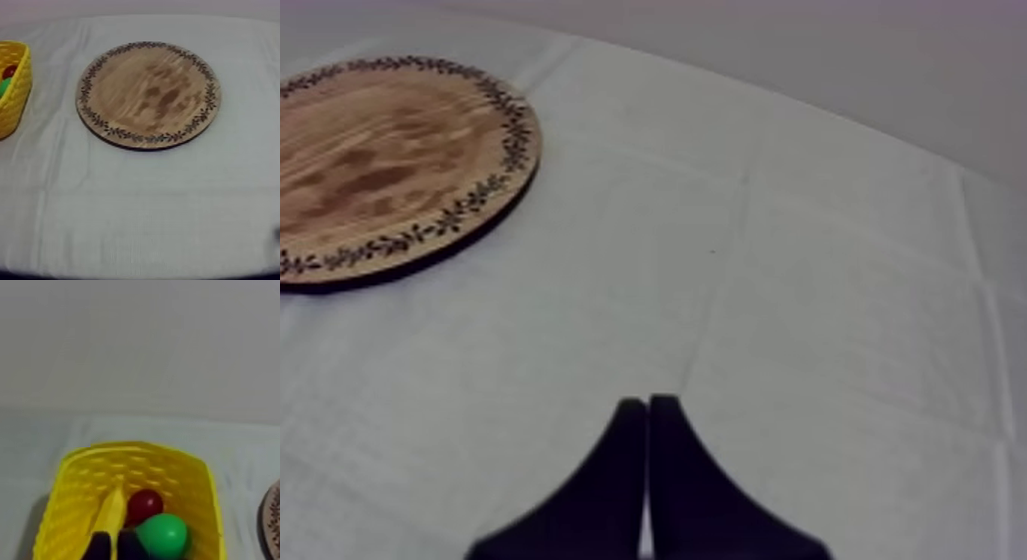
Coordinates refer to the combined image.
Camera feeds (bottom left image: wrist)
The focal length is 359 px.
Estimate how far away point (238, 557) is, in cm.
42.4
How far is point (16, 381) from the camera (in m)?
0.697
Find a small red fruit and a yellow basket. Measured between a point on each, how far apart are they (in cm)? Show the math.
Small red fruit: pixel (145, 504), depth: about 45.3 cm
Yellow basket: pixel (73, 469), depth: about 43.6 cm
Gap across the image: about 10.2 cm
Depth gap = 45.3 - 43.6 = 1.7 cm
Total distance = sqrt(gap across the image^2 + depth gap^2) = sqrt(10.2^2 + 1.7^2) = 10.3 cm
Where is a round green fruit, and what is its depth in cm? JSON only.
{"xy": [164, 537], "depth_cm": 38.7}
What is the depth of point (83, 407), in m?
0.714
